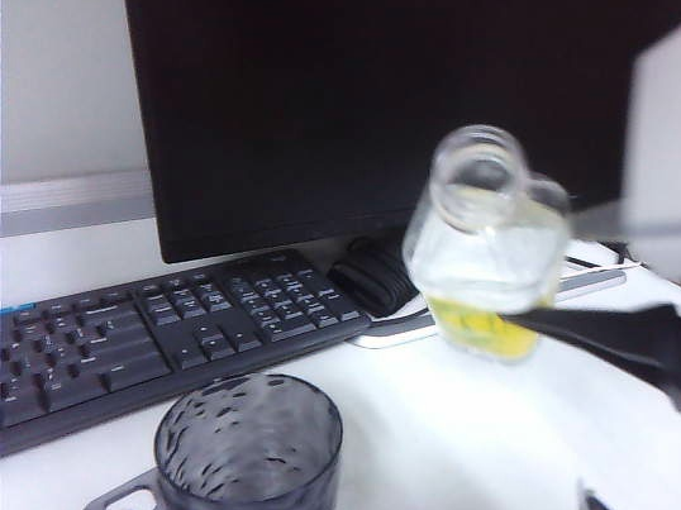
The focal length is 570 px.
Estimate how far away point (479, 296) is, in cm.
22.7
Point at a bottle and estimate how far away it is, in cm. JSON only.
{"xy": [487, 234], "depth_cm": 20.3}
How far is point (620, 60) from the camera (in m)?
0.500
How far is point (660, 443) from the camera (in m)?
0.402
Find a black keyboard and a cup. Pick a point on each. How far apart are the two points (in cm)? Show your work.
Black keyboard: at (91, 357), depth ~ 37.6 cm
Cup: at (243, 481), depth ~ 29.5 cm
Difference across the image ~ 13.4 cm
Depth difference = 37.6 - 29.5 = 8.1 cm
Distance = sqrt(difference across the image**2 + depth difference**2) = sqrt(13.4**2 + 8.1**2) = 15.7 cm
